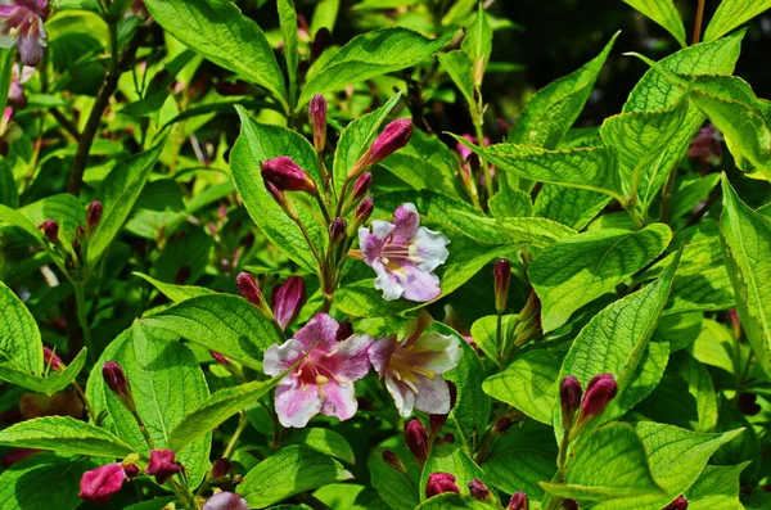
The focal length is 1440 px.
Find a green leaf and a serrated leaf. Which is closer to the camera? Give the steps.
Green leaf: pixel (622, 347), depth ≈ 43.5 cm
Serrated leaf: pixel (373, 58), depth ≈ 55.4 cm
Comparison: 43.5 < 55.4
Closer: green leaf
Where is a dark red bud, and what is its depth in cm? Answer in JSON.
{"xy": [287, 175], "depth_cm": 44.7}
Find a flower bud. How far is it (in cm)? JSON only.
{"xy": [319, 121], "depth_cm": 48.5}
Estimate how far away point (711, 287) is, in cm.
48.6
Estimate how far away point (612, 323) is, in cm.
43.8
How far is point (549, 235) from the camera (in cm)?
46.4
